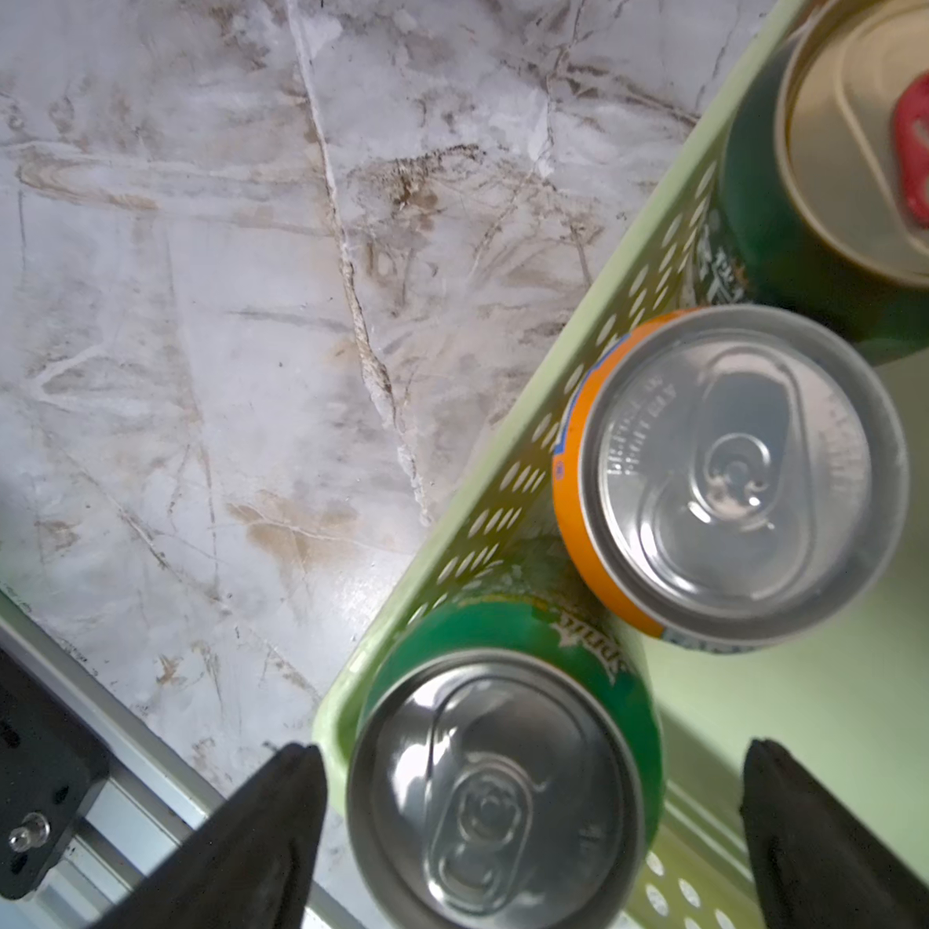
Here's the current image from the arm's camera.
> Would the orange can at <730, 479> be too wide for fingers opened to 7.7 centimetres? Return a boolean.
false
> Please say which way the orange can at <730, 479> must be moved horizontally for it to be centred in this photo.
left
